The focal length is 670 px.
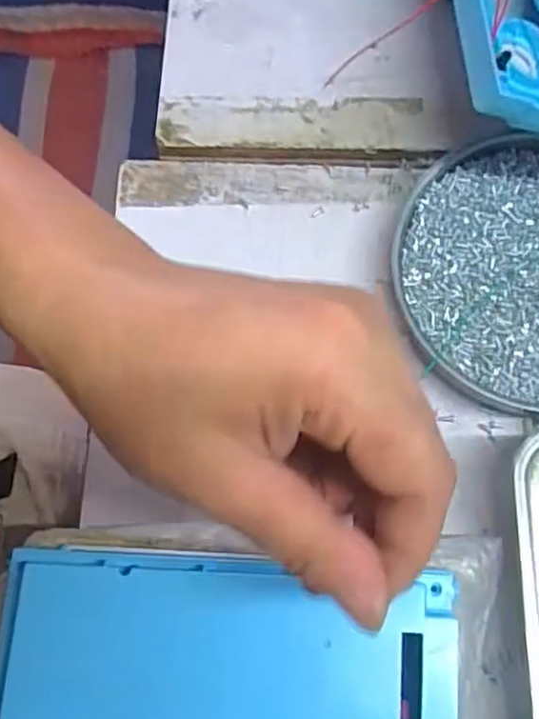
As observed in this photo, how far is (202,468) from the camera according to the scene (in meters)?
0.165

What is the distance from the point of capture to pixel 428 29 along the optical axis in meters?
0.354

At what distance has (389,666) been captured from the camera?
21.1 cm

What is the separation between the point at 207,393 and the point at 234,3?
0.292 meters

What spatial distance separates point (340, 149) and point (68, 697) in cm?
27.0

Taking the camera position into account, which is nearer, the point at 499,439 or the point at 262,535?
the point at 262,535

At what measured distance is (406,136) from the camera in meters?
0.340

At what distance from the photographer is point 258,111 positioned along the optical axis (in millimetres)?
349

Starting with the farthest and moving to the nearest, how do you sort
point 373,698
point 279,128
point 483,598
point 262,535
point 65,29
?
point 65,29 > point 279,128 > point 483,598 > point 373,698 > point 262,535

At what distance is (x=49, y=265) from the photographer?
191 millimetres

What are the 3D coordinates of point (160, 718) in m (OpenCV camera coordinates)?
(-0.035, 0.118, 0.212)

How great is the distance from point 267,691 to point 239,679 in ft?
0.033

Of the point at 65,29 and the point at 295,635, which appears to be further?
the point at 65,29

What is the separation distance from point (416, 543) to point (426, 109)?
0.818 feet

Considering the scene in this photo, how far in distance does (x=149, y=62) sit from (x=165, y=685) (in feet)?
4.013

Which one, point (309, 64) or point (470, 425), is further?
point (309, 64)

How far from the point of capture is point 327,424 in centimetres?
15.6

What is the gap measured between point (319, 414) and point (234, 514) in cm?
3.5

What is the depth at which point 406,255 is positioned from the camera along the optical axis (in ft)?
1.015

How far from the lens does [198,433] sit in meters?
0.163

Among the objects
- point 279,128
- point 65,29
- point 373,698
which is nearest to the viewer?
point 373,698

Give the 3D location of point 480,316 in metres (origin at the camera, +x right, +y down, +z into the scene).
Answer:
(0.098, -0.019, 0.302)

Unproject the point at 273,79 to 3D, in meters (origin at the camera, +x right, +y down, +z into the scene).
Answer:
(0.004, -0.140, 0.354)
